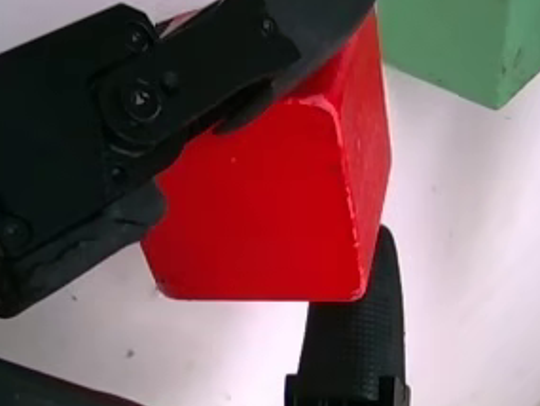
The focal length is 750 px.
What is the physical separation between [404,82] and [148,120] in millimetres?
213

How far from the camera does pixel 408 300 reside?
39.4 cm

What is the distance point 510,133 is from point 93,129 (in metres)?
0.337

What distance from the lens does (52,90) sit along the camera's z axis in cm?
8.6

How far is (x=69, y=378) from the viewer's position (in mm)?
220

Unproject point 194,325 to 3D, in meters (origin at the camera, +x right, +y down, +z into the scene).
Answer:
(-0.027, 0.043, 0.256)

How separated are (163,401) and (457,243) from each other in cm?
20.6

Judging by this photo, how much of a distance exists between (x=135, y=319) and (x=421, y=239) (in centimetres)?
18.2

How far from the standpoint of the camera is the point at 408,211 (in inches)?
13.52

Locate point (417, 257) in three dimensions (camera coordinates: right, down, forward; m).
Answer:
(0.074, 0.028, 0.377)

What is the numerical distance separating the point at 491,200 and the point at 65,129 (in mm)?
360

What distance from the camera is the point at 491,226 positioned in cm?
43.6

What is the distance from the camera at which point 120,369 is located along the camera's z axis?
0.237 m

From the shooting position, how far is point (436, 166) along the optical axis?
345mm

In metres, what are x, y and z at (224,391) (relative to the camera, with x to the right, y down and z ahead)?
(-0.018, 0.076, 0.294)

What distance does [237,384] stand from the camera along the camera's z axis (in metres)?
0.300

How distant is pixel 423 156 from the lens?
0.330 metres
